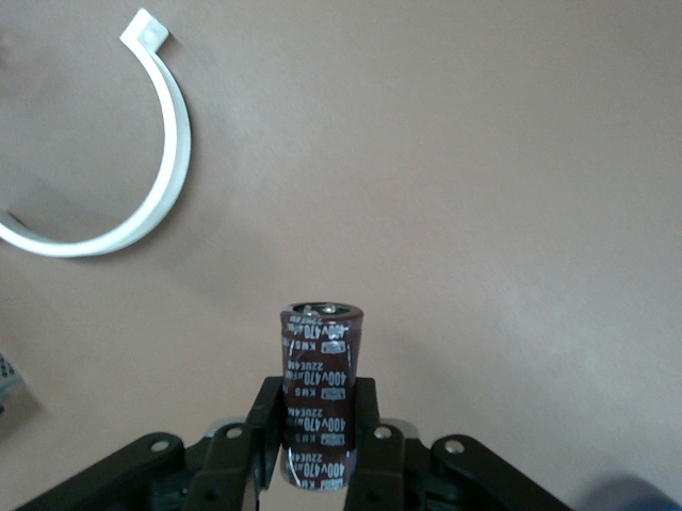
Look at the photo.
Depth comparison of the electrolytic capacitor at (319, 372) and the spot at pixel (210, 78): the farther is the spot at pixel (210, 78).
Looking at the spot at pixel (635, 134) and the spot at pixel (128, 479), the camera sits closer to the spot at pixel (128, 479).
In the real scene, the electrolytic capacitor at (319, 372) and the spot at pixel (141, 34) are separated by 26 cm, point to point.
As the crow flies, the spot at pixel (635, 134) to the spot at pixel (145, 118) is 34 cm.
A straight line from the spot at pixel (210, 78) to the spot at pixel (436, 250) would be 20 cm long.
In this image, the depth of the spot at pixel (145, 118) is roughly 29 cm.
Relative to the camera, the spot at pixel (141, 34) sits at a depth of 27 cm.
